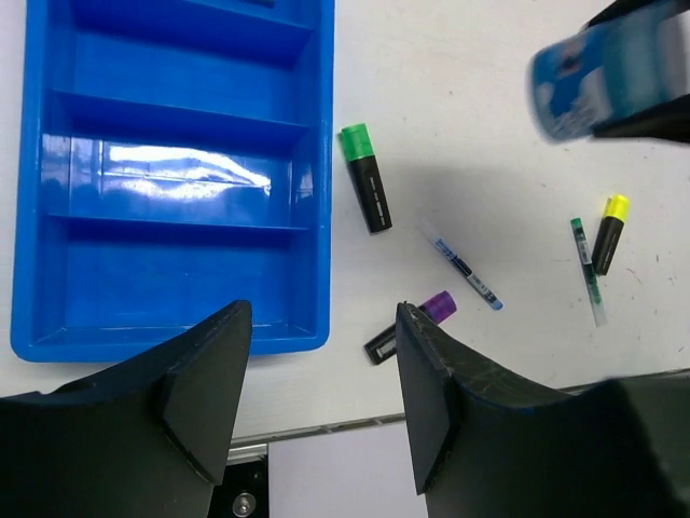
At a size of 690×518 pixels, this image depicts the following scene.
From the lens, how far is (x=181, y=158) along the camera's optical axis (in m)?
0.35

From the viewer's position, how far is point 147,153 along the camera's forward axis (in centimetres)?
34.6

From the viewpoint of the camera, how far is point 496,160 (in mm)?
483

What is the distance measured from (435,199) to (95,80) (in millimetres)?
329

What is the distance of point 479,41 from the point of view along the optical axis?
0.48m

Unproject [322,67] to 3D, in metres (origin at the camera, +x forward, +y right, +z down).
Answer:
(0.319, -0.011, -0.148)

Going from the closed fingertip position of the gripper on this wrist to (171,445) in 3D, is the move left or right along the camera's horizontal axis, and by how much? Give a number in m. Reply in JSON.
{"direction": "left", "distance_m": 0.027}

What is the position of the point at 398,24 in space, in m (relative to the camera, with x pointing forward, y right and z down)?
(0.440, 0.064, -0.250)

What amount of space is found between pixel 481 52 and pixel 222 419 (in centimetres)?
50.1

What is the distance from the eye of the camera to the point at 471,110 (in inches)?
18.60

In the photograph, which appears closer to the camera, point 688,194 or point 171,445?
point 171,445

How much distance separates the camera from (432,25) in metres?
0.46

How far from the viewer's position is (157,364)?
8.9 cm

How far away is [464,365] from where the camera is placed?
0.09 metres

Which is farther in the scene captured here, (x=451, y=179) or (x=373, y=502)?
(x=451, y=179)

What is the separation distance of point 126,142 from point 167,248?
9.1cm

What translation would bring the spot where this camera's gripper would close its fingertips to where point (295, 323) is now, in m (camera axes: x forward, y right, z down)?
(0.216, -0.030, 0.035)

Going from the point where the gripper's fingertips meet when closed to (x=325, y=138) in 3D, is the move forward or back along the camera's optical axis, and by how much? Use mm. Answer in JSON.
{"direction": "forward", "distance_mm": 168}

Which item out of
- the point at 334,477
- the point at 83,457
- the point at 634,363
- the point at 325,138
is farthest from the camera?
the point at 634,363

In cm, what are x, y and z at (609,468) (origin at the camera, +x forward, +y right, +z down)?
(3.7, 2.4, 1.8)

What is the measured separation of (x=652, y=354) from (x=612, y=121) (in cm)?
47.3

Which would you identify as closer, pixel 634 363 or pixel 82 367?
pixel 82 367

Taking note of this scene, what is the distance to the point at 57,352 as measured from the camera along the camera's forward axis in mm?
252

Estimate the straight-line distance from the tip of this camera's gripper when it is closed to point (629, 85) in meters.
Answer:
0.22

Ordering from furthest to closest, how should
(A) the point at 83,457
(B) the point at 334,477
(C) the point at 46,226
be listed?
(B) the point at 334,477
(C) the point at 46,226
(A) the point at 83,457

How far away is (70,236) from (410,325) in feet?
1.01

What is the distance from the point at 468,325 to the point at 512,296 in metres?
0.07
